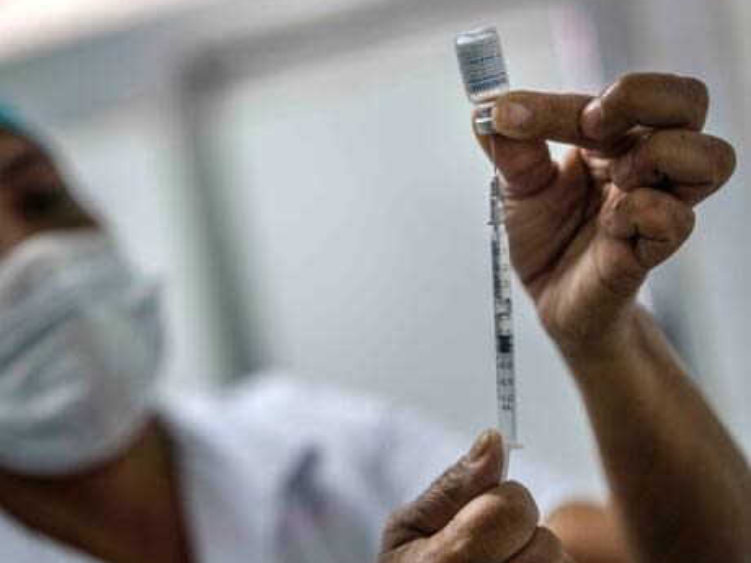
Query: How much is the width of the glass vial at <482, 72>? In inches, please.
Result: About 0.6 in across.
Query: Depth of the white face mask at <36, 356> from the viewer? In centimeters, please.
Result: It's roughly 78.3 cm from the lens.
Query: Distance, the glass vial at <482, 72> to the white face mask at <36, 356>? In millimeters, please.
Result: Just about 381 mm.
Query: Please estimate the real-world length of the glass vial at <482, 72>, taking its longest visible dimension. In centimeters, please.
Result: 3.4 cm end to end.
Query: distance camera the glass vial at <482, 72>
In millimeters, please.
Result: Its depth is about 468 mm.
